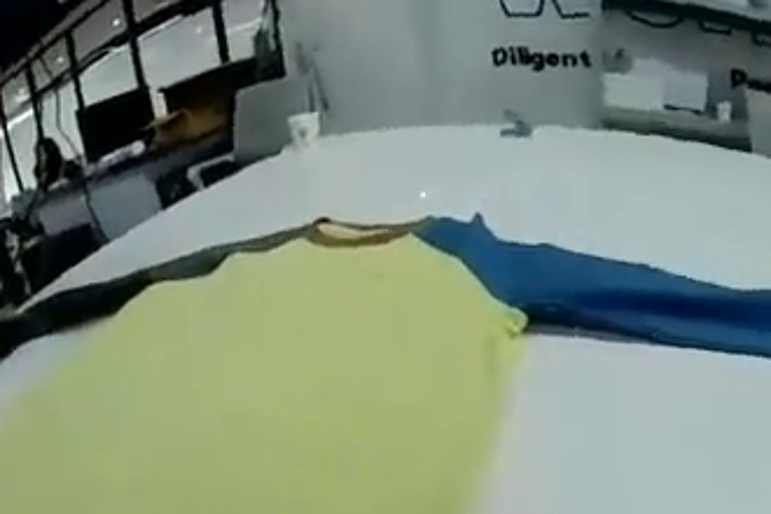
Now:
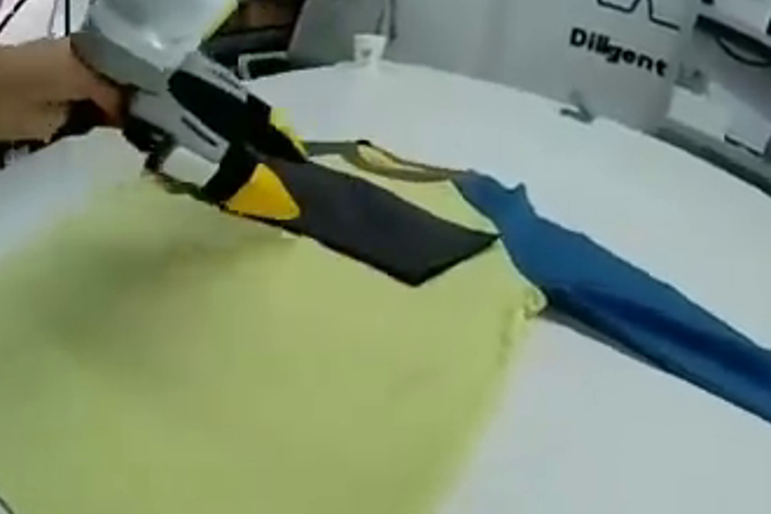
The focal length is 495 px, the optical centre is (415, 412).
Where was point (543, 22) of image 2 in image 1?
[464, 50]
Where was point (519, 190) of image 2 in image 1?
[476, 220]
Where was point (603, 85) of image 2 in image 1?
[537, 95]
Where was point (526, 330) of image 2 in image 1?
[513, 351]
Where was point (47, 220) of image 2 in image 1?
[47, 367]
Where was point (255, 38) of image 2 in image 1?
[199, 148]
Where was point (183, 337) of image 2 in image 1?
[193, 444]
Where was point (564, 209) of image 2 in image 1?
[523, 225]
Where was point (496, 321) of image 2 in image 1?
[481, 352]
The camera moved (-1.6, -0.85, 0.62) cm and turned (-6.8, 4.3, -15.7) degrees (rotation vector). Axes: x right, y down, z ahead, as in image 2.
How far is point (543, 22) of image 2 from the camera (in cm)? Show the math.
In image 1: (464, 50)
Lens distortion: too large to triangulate
Depth ≈ 196.2 cm
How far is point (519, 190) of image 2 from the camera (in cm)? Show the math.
In image 1: (476, 220)
Lens distortion: too large to triangulate
Depth ≈ 39.8 cm
